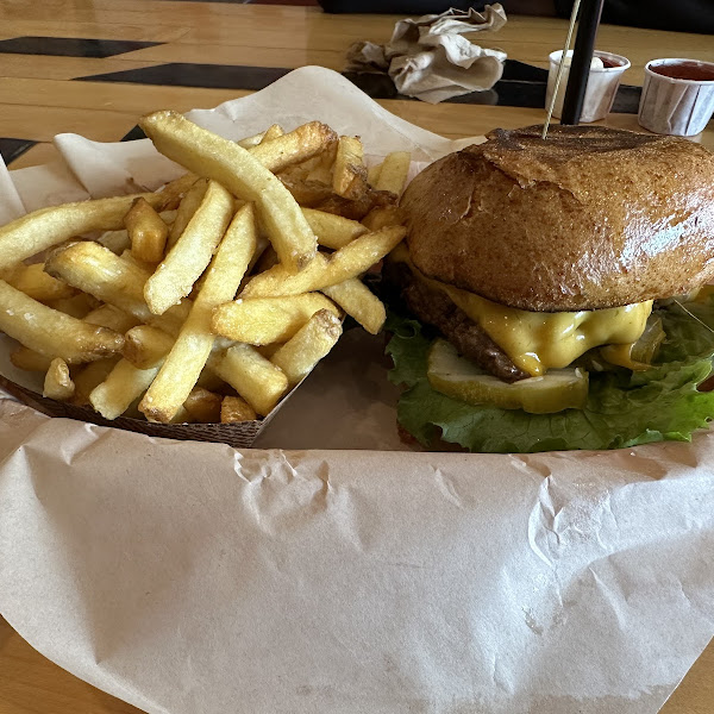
sensor-to-beef patty at (x=452, y=324) distance (centimeters): 34.0
the white paper cup at (x=595, y=85) width, estimated (centimeters): 4.3
farthest of the pickle slice at (x=501, y=392) and the white paper cup at (x=595, y=85): white paper cup
the pickle slice at (x=501, y=392) ↔ the white paper cup at (x=595, y=85) distance (centimeters): 25.1
